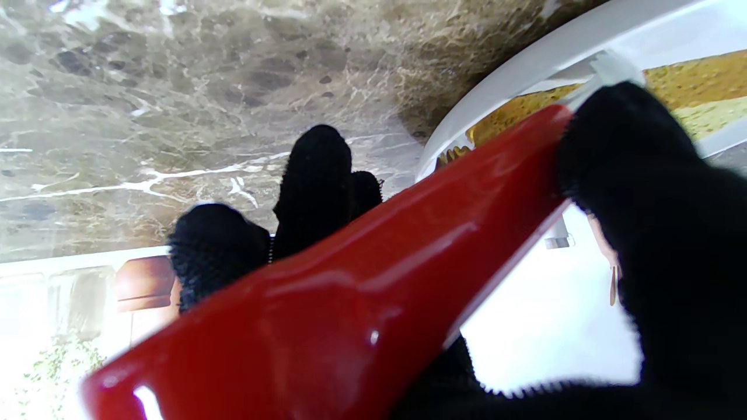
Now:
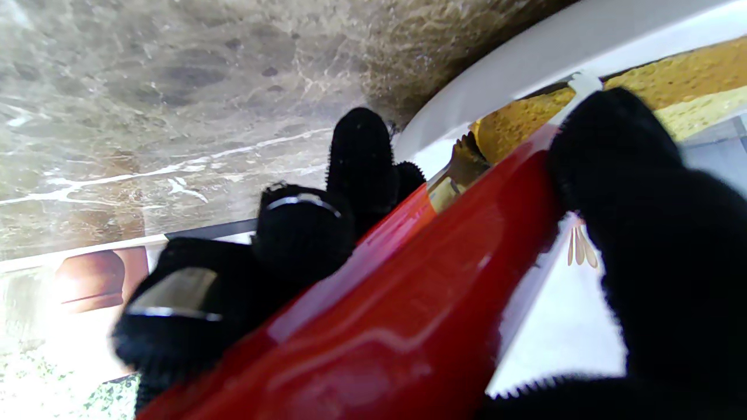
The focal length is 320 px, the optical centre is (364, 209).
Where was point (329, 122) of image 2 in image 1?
[367, 130]
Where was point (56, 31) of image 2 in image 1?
[187, 40]
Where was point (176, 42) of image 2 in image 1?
[263, 52]
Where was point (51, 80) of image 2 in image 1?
[172, 79]
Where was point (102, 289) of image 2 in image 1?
[154, 290]
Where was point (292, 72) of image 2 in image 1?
[342, 80]
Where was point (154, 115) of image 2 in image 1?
[234, 114]
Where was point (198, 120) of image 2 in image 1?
[265, 120]
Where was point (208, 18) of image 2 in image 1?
[288, 34]
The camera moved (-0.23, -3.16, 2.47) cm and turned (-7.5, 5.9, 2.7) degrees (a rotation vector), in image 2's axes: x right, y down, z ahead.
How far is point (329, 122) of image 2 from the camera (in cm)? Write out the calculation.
Match in image 1: (367, 130)
Lens distortion: small
Without the rotation = (367, 130) rotated by (7.5, -5.9, -2.7) degrees = (328, 84)
Disparity in y = 84 − 122 = -38 px
Pixels from centre = 84 − 209 = -125 px
Depth = (focal length × move down − pixels from centre × move ahead) / disparity = (320 × (-3.16) − (-125) × 2.47) / (-38) = (-1011.2 − (-308.75)) / (-38) = -702.45 / (-38) = 18.5 cm
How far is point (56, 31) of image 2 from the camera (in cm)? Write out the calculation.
Match in image 1: (187, 40)
Lens distortion: too large to triangulate
Estimated depth ≈ 8.9 cm
